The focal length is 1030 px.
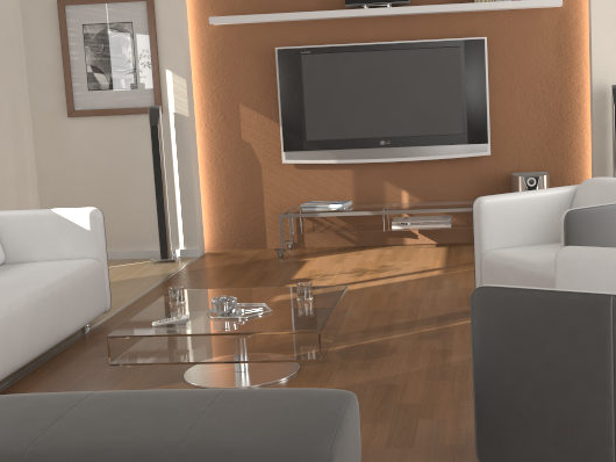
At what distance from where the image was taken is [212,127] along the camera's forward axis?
809 centimetres

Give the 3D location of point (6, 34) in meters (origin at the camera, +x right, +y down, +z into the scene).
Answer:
(-2.19, -1.43, 7.69)

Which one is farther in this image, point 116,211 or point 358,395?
point 116,211

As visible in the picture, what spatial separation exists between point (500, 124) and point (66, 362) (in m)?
3.95

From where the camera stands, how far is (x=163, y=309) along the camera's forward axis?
4.81m

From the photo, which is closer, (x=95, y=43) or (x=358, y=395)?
(x=358, y=395)

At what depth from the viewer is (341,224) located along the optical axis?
798 centimetres

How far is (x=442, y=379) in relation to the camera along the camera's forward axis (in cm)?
445

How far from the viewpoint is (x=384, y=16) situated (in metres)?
7.73

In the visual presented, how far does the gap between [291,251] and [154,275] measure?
1162 mm

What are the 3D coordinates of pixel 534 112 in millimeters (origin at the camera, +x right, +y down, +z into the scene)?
(1703, -899, 7660)

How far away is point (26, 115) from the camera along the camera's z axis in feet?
26.2

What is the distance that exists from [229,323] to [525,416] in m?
1.66

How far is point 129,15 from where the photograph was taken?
307 inches

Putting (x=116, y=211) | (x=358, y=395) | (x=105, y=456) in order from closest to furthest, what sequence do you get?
(x=105, y=456), (x=358, y=395), (x=116, y=211)

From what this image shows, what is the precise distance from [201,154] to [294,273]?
1.57m

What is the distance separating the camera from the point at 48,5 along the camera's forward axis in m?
7.90

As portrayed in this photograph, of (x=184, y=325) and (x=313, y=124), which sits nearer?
(x=184, y=325)

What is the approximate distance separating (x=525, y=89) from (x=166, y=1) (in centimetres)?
276

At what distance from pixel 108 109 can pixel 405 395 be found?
441 centimetres

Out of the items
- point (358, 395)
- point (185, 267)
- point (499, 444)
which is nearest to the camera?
point (499, 444)

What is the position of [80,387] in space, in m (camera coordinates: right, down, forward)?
(-1.01, 0.70, 4.72)

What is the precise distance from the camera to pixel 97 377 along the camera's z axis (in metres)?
4.85
